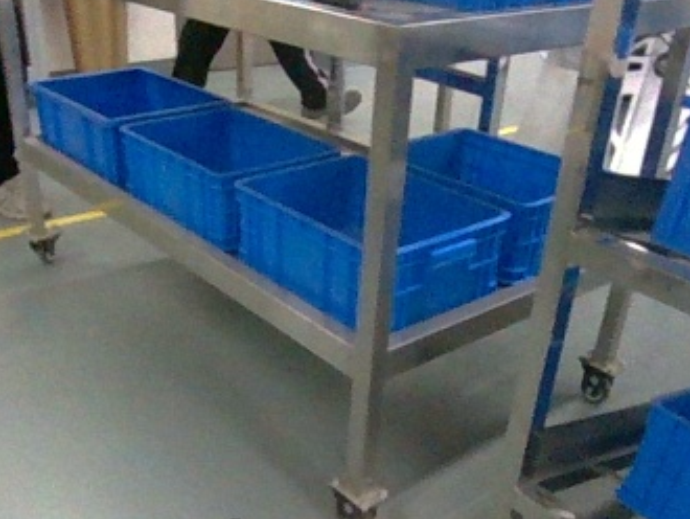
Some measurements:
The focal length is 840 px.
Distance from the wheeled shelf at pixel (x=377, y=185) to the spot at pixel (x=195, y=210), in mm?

It's about 628 millimetres.

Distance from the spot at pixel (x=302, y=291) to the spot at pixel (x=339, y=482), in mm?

It's about 356 millimetres.

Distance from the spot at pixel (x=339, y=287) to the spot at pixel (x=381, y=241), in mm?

It's about 195 millimetres.

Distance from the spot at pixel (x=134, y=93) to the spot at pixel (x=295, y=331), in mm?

It's about 1240 millimetres.

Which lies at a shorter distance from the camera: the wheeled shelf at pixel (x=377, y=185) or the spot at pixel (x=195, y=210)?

The wheeled shelf at pixel (x=377, y=185) is nearer.

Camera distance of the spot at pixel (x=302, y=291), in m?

1.544 metres.

